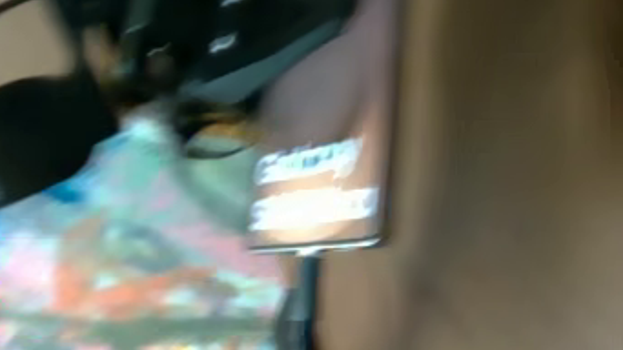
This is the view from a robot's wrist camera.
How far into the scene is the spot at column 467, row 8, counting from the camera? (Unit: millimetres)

365mm

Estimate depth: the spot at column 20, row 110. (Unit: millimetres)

312mm

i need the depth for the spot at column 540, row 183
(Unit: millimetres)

270mm

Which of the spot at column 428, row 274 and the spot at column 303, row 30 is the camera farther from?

the spot at column 428, row 274

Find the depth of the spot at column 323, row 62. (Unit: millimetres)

219mm

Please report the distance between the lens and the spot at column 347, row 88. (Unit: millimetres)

204mm

